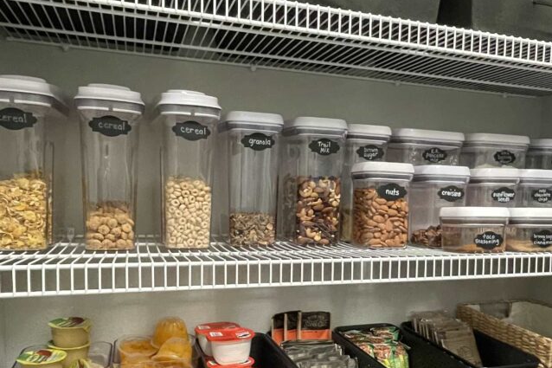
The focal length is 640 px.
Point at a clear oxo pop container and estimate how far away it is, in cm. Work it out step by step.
Position in the image: (109, 164)
Opposite edges: (107, 84), (111, 248)
Span in the image = sqrt((111 - 107)**2 + (248 - 84)**2) = 164 px
True span ~ 25.4 cm
Distance = focal length * true span / span in the image = 640 * 25.4 / 164 = 99.1 cm
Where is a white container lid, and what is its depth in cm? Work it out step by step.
Position in the image: (427, 136)
Opposite edges: (393, 133), (463, 138)
Span in the image = sqrt((463 - 393)**2 + (138 - 133)**2) = 70 px
True span ~ 13.3 cm
Distance = focal length * true span / span in the image = 640 * 13.3 / 70 = 121.6 cm
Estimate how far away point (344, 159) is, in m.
1.165
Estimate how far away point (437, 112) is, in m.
1.393
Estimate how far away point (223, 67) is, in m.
1.211
